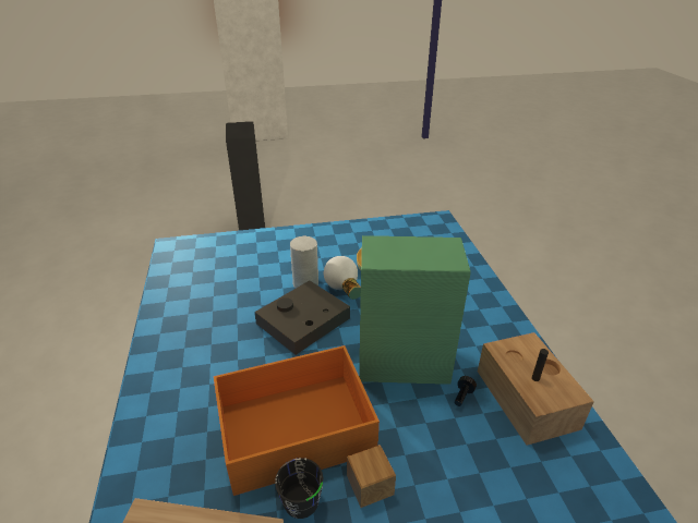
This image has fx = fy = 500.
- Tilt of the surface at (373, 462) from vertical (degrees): 90
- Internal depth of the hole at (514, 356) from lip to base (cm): 0.3
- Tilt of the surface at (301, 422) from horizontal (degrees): 0
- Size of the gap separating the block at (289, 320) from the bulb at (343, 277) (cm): 1.4
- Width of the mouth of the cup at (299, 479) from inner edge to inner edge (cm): 4.6
